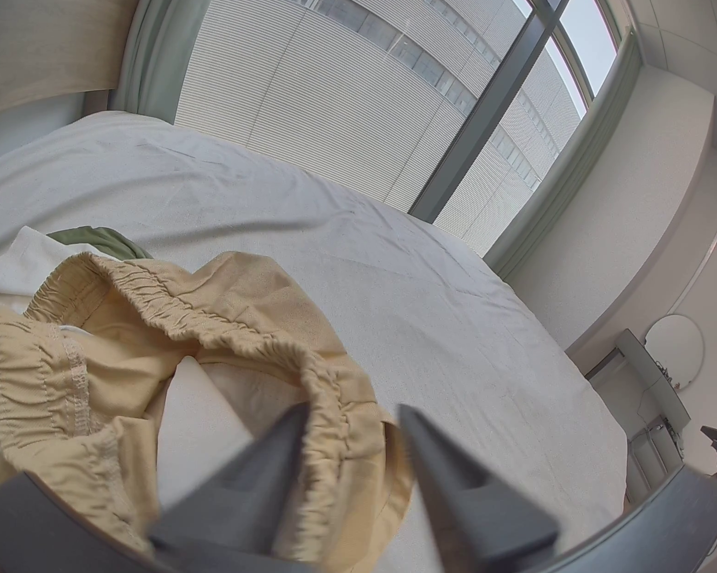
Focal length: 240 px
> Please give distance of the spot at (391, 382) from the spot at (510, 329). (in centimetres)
56.3
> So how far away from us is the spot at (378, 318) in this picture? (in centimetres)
35.9
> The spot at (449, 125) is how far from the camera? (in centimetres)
113.6
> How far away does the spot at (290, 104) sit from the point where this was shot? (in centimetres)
84.7
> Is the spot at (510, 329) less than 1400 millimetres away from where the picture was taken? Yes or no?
yes
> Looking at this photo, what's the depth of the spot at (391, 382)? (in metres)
0.273
